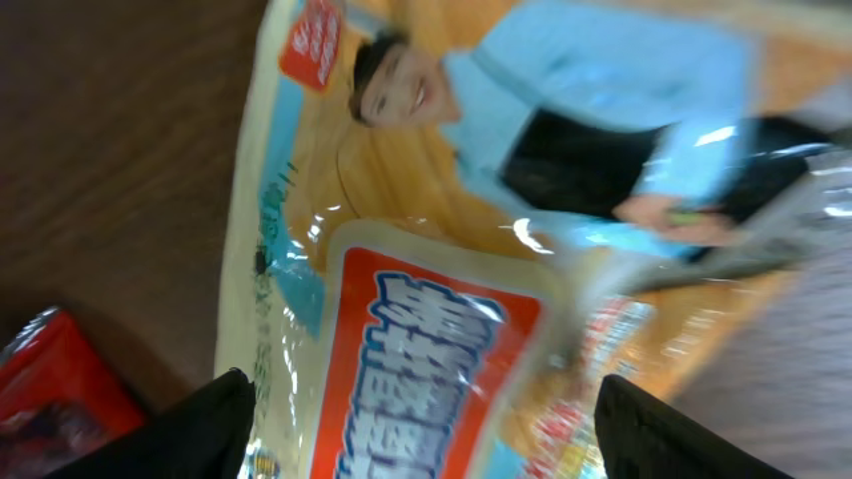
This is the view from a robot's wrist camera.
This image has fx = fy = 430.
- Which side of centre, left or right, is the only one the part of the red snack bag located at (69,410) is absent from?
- right
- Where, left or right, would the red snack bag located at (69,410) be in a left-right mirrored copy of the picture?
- right
